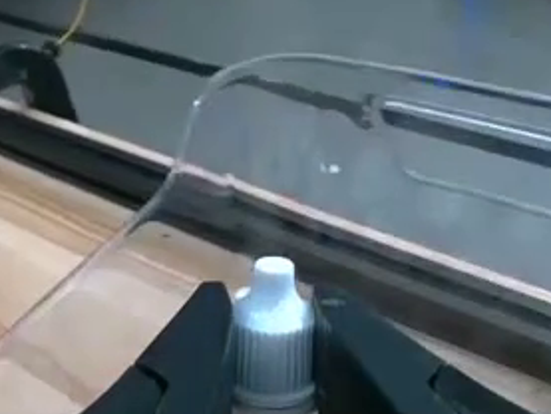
Point (x=386, y=54) is how far from the camera in cm? No need to be exact. Don't use digits.
Answer: two hundred eighteen centimetres
how far between point (x=386, y=54) and point (x=536, y=6)
(in cm) No need to be exact. Don't use digits.
Answer: sixty-one centimetres
Quick one: depth of point (x=46, y=58) in cm? No need to be exact. Don't use digits.
Answer: forty centimetres
which of point (x=16, y=231) and point (x=536, y=6) does the camera see from farther away
Answer: point (x=536, y=6)
